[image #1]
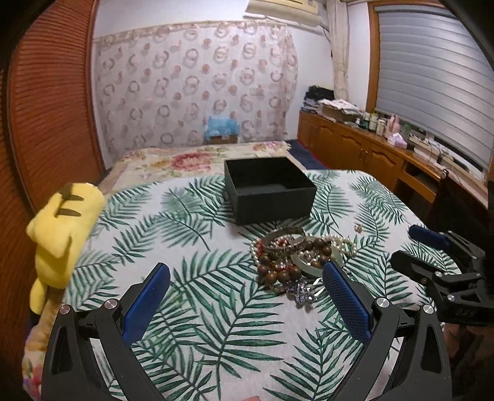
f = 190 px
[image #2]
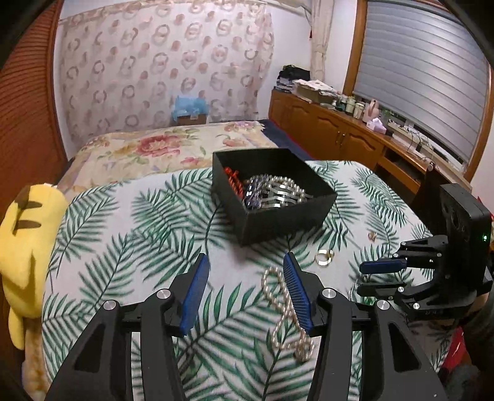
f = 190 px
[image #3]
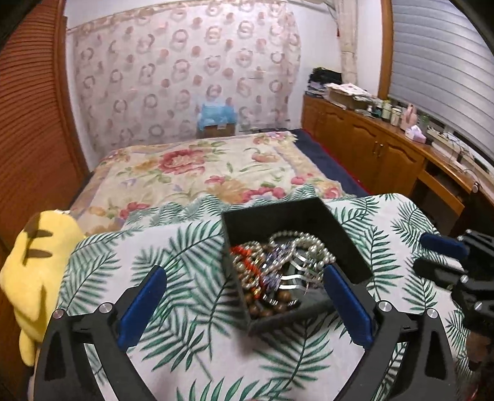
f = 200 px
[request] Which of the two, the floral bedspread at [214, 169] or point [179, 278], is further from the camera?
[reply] the floral bedspread at [214, 169]
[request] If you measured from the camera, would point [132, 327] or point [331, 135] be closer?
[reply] point [132, 327]
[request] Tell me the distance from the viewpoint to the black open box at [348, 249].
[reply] 19.1 cm
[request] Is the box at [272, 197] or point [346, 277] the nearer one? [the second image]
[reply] point [346, 277]
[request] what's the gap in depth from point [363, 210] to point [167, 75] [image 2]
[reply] 113.0 cm
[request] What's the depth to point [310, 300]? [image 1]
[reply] 18.8 cm
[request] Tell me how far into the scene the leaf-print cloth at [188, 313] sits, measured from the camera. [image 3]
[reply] 17.8 cm
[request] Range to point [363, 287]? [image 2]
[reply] 16.4 cm
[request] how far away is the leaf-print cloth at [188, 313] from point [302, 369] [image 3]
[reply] 13.3 cm
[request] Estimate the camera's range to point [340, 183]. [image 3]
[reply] 89.8 cm
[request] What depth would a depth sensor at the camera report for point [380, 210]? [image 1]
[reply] 33.7 cm
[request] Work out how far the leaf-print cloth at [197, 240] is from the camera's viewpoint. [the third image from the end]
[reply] 26.3 cm
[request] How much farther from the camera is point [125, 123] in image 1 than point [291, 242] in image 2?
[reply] 141.2 cm
